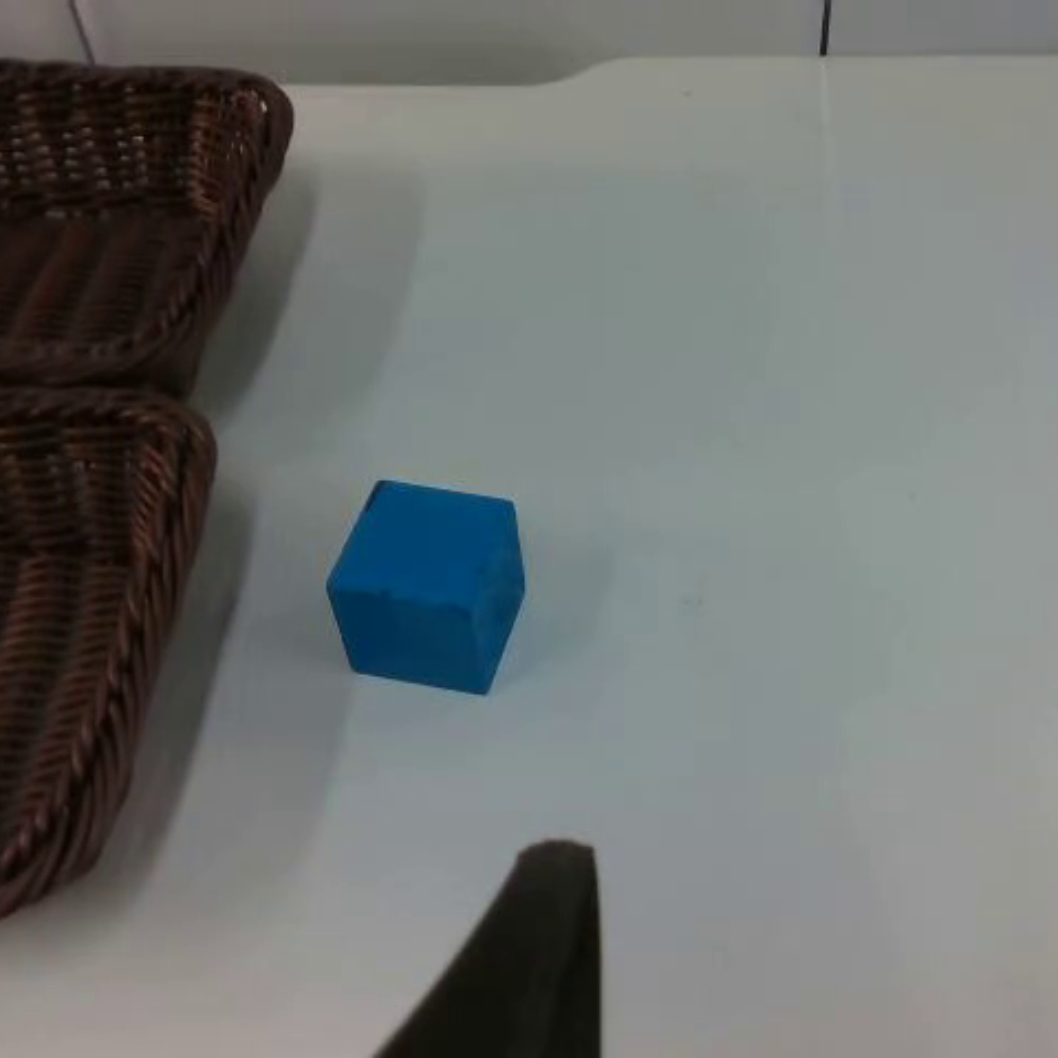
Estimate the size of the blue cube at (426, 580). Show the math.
Physical span: about 6.7 cm
Endpoints: (409, 679), (443, 490)
Apparent span = sqrt((443 - 409)^2 + (679 - 490)^2) = 192 px
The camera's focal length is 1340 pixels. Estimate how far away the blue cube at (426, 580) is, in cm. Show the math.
Depth = focal length * physical span / apparent span = 1340 * 6.7 / 192 = 46.8 cm
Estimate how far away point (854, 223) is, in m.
0.638
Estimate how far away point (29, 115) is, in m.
0.598
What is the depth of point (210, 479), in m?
0.451
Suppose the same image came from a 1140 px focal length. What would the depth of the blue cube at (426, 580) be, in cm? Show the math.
Depth = focal length * physical span / apparent span = 1140 * 6.7 / 192 = 39.8 cm
